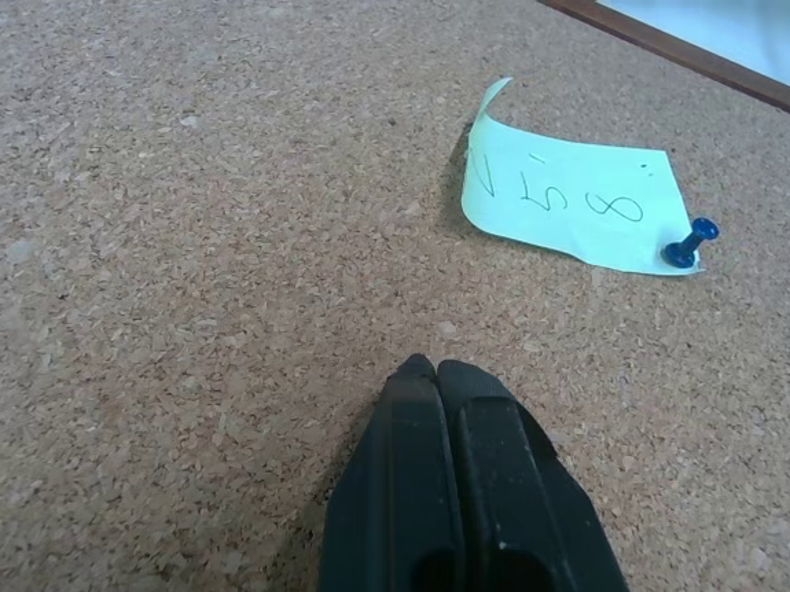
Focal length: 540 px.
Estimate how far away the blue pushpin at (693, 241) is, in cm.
13.0
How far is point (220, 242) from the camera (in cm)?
11.8
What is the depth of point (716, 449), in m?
0.114
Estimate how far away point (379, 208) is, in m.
0.135
